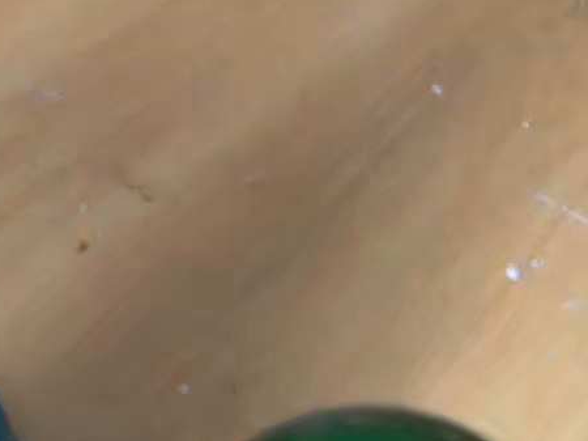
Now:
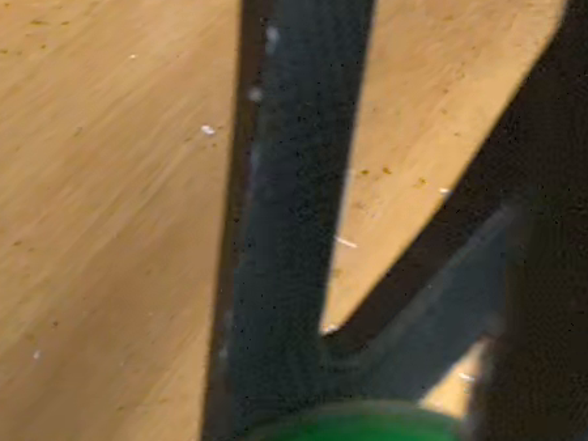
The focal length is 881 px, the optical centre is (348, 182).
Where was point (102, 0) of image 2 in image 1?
out of view
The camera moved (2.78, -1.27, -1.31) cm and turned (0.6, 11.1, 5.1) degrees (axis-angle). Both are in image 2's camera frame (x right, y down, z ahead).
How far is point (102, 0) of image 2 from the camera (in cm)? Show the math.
In image 1: out of view, so can't triangulate
Estimated depth ≈ 50.1 cm
